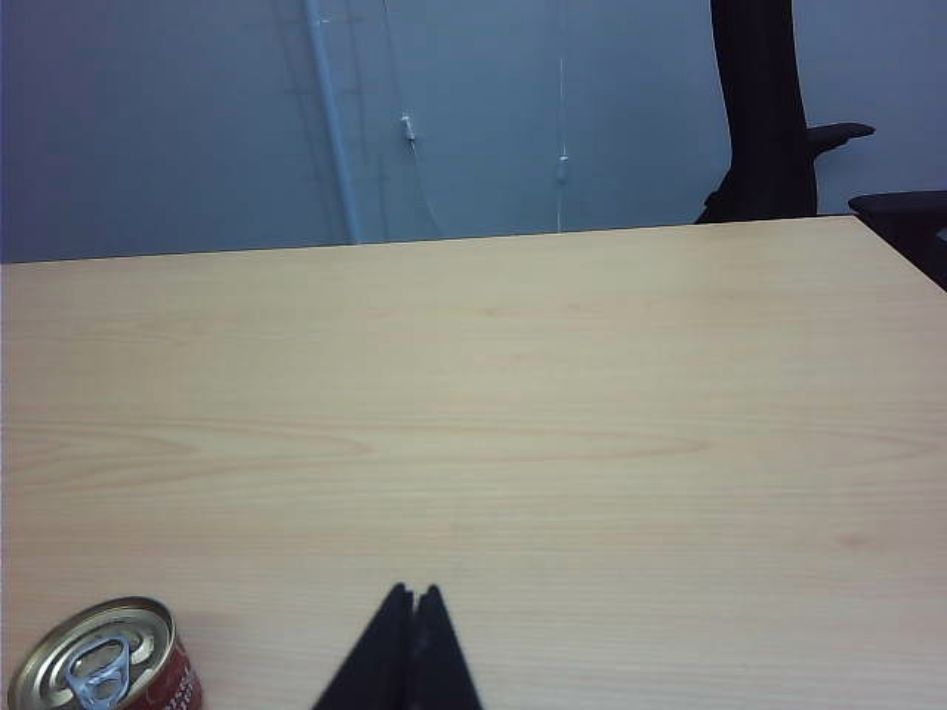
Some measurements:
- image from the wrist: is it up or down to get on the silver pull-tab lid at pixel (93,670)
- down
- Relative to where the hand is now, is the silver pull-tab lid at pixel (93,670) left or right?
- left
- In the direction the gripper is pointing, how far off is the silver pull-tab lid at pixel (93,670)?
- 7.8 cm
